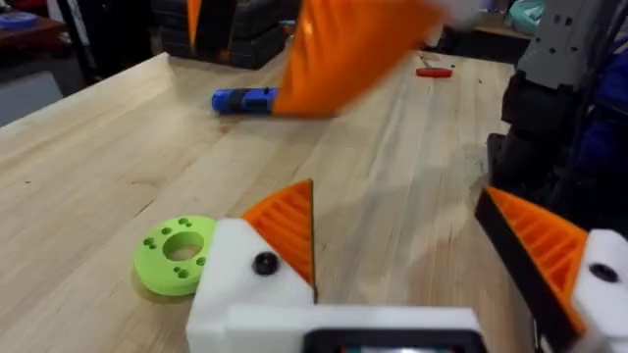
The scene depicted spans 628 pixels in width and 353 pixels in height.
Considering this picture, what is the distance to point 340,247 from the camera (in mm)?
379

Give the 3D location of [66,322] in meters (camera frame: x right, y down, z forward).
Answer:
(-0.206, 0.120, 0.300)

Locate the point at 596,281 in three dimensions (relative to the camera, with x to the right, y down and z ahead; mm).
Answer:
(108, 39, 136)

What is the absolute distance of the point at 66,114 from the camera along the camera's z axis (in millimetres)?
581

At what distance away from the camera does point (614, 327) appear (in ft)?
0.39

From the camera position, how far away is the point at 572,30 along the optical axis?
331 mm

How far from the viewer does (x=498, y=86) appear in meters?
0.75

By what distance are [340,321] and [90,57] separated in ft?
8.45

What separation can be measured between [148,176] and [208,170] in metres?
0.07

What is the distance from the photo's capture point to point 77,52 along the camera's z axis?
6.818 feet

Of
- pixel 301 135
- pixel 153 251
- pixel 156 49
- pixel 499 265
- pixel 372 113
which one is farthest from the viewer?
pixel 156 49

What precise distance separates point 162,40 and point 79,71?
176.1 centimetres

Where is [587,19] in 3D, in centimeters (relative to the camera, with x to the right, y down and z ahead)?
(24.7, -14.4, 31.9)

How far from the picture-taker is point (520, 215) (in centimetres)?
16.9

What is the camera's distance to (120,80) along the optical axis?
2.268ft

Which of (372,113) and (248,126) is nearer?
(248,126)

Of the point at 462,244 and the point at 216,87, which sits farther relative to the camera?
the point at 216,87

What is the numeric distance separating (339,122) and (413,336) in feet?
1.71

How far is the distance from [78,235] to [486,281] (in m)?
0.42

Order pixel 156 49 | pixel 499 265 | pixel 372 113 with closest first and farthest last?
pixel 499 265 < pixel 372 113 < pixel 156 49

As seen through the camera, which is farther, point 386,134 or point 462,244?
point 386,134

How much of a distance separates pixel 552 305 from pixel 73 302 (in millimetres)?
356

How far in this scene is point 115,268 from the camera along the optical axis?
1.131ft
